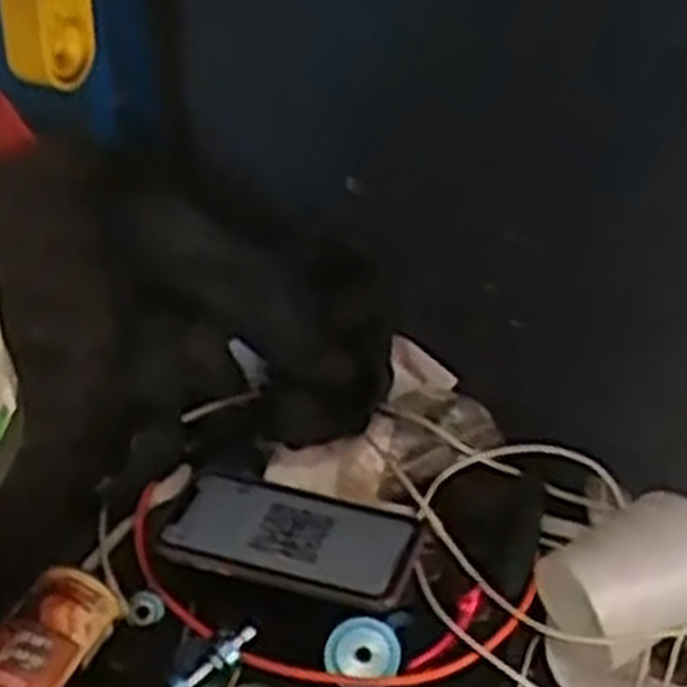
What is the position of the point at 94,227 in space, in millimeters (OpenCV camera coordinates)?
(-142, -66, 698)

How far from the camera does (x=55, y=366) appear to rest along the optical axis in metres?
0.751

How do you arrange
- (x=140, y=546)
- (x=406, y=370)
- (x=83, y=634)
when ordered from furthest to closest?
(x=406, y=370) → (x=140, y=546) → (x=83, y=634)

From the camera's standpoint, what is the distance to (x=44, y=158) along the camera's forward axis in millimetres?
670

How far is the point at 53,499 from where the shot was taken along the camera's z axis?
2.523 feet

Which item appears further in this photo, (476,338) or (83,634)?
(476,338)

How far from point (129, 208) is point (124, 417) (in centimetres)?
16.1

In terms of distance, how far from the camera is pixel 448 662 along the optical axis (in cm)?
64.9

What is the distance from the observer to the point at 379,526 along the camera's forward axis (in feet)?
2.360

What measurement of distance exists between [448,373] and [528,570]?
0.153 metres

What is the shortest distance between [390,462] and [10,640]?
0.247 metres

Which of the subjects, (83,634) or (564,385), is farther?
(564,385)

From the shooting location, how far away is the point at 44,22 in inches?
25.34

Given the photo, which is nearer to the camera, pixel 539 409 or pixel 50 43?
pixel 50 43

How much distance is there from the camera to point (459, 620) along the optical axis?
66.3 cm

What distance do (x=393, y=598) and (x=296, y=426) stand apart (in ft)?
0.454

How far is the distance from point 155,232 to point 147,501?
0.178m

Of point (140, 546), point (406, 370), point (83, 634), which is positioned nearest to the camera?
point (83, 634)

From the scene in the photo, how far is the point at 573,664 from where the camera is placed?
27.87 inches

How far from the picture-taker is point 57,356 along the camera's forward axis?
2.454 feet

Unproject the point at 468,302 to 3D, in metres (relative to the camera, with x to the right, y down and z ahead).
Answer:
(0.080, -0.026, 0.760)

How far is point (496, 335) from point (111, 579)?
0.926 ft

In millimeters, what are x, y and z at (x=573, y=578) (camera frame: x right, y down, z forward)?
(131, 134, 670)
